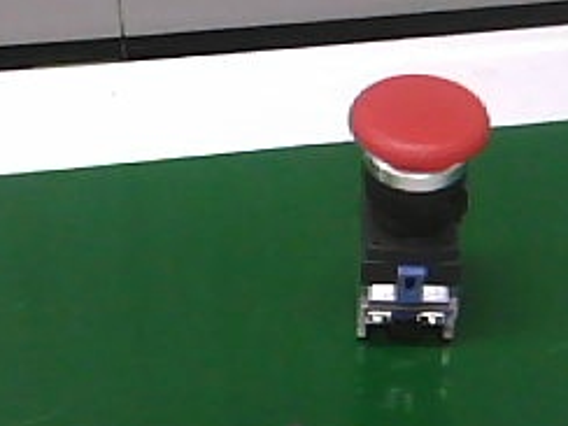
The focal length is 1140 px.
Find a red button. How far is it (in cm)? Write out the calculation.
Location: (422, 124)
Edges: (350, 123), (487, 123)
Apparent span = 487 - 350 = 137 px
True span ≈ 3.6 cm
Depth = focal length × true span / apparent span = 1140 × 3.6 / 137 = 30.0 cm
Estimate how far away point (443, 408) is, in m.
0.327
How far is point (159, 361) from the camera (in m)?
0.341
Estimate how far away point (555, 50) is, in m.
0.576
